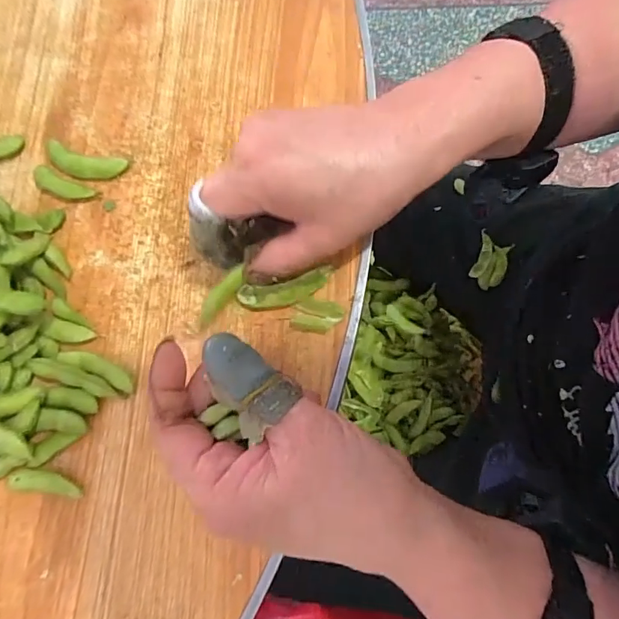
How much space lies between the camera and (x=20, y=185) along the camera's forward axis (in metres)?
0.313

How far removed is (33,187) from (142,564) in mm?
238

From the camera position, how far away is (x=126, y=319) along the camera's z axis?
0.287 metres

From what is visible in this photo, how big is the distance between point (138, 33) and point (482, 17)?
3.435 ft

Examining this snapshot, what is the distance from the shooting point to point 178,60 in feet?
1.047

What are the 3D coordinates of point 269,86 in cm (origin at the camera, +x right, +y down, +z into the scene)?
(-2.5, -14.7, 30.7)

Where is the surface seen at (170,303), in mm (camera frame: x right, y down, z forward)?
(-83, -4, 286)

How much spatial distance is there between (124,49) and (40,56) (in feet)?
0.193

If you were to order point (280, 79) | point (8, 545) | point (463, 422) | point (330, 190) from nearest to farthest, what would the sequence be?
point (330, 190) → point (8, 545) → point (280, 79) → point (463, 422)

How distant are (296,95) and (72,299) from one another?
191mm

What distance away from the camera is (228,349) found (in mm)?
201

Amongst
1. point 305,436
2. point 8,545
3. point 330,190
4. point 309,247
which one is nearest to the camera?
point 305,436

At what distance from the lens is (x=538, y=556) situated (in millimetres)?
208

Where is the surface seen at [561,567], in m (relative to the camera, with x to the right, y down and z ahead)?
(0.119, 0.121, 0.213)

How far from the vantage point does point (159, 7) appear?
327 millimetres

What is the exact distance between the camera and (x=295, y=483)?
179mm

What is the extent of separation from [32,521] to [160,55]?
299mm

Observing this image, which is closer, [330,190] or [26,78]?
[330,190]

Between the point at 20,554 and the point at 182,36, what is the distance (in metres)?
0.333

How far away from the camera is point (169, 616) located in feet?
0.825

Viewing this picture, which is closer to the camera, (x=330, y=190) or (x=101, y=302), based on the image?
(x=330, y=190)

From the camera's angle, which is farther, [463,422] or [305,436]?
[463,422]

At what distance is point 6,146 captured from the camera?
0.311m
